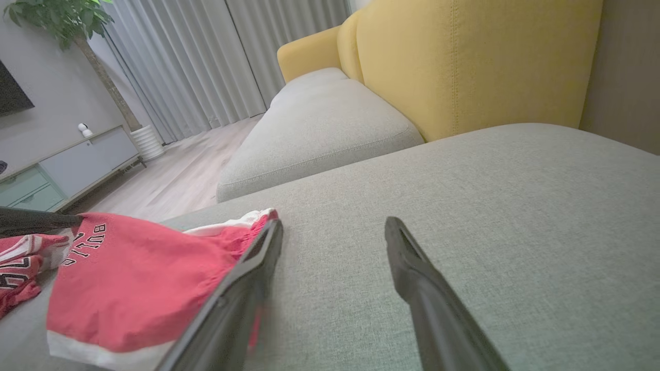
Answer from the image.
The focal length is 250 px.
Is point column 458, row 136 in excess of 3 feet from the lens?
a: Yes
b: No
b
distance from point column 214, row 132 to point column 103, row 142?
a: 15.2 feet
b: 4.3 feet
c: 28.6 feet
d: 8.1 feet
b
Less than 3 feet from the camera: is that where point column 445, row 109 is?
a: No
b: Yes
b
